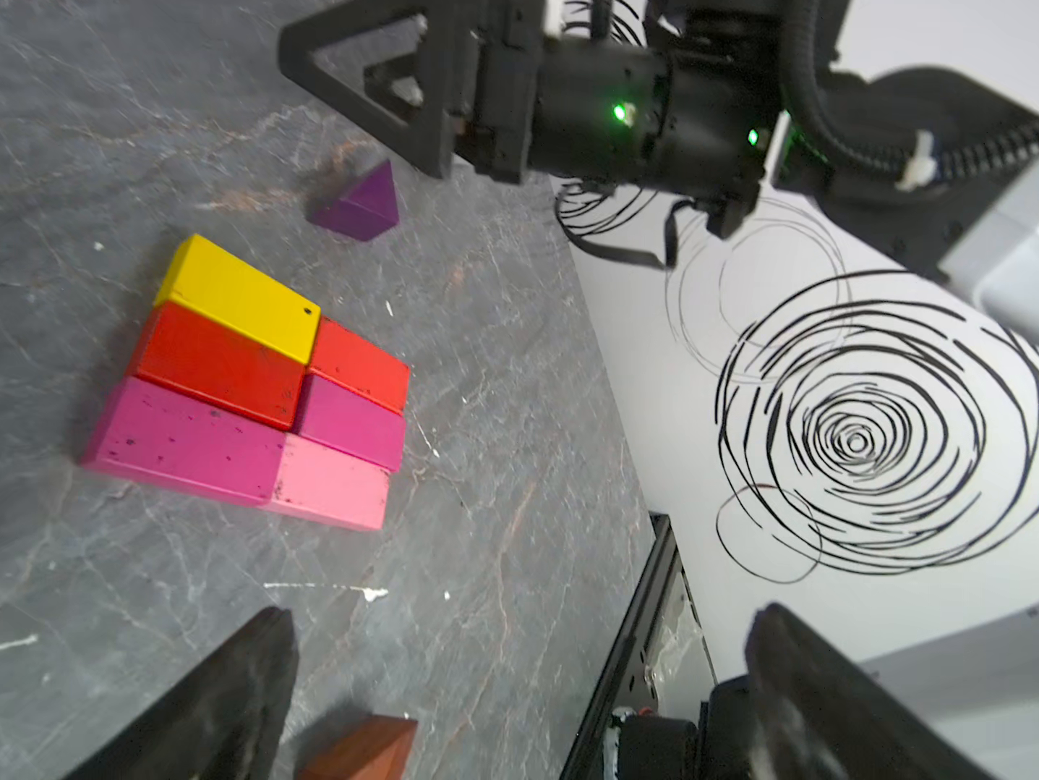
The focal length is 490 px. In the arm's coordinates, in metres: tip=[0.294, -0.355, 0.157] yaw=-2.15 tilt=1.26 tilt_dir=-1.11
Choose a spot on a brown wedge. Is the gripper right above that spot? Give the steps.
Brown wedge: pixel (364, 751)
Going straight down, the gripper lands at: (148, 629)
Gap right in the picture ≈ 0.086 m
Gap up in the picture ≈ -0.042 m
Picture right, in the arm's axes = (cos(yaw), sin(yaw)) = (cos(-2.15), sin(-2.15)) = (-0.547, -0.837)
Picture up, in the arm's axes = (-sin(yaw), cos(yaw)) = (0.837, -0.547)
Move = gap right × picture right + gap up × picture up = 0.086 × (-0.547, -0.837) + (-0.042) × (0.837, -0.547) = (-0.082, -0.049) m
Goal = tip + move = (0.294, -0.355) + (-0.082, -0.049) = (0.212, -0.404) m
Distance to move = √((-0.082)² + (-0.049)²) = 0.096 m
Lined up (within 0.02 m)? 0.096 ≥ 0.02, so no
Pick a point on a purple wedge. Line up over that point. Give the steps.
Purple wedge: pixel (358, 203)
Going straight down, the gripper lands at: (148, 629)
Gap right in the picture ≈ 0.029 m
Gap up in the picture ≈ 0.188 m
Picture right, in the arm's axes = (cos(yaw), sin(yaw)) = (cos(-2.15), sin(-2.15)) = (-0.547, -0.837)
Picture up, in the arm's axes = (-sin(yaw), cos(yaw)) = (0.837, -0.547)
Move = gap right × picture right + gap up × picture up = 0.029 × (-0.547, -0.837) + 0.188 × (0.837, -0.547) = (0.141, -0.127) m
Goal = tip + move = (0.294, -0.355) + (0.141, -0.127) = (0.435, -0.482) m
Distance to move = √(0.141² + (-0.127)²) = 0.190 m
Lined up before moving (within 0.02 m)? 0.190 ≥ 0.02, so no
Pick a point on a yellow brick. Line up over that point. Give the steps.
Yellow brick: pixel (239, 304)
Going straight down, the gripper lands at: (148, 629)
Gap right in the picture ≈ -0.008 m, after correcting for the viewing angle (in raw pixels, the point is right of the landing spot)
Gap up in the picture ≈ 0.113 m
Picture right, in the arm's axes = (cos(yaw), sin(yaw)) = (cos(-2.15), sin(-2.15)) = (-0.547, -0.837)
Picture up, in the arm's axes = (-sin(yaw), cos(yaw)) = (0.837, -0.547)
Move = gap right × picture right + gap up × picture up = -0.008 × (-0.547, -0.837) + 0.113 × (0.837, -0.547) = (0.099, -0.055) m
Goal = tip + move = (0.294, -0.355) + (0.099, -0.055) = (0.393, -0.410) m
Distance to move = √(0.099² + (-0.055)²) = 0.113 m
Lined up before moving (within 0.02 m)? 0.113 ≥ 0.02, so no
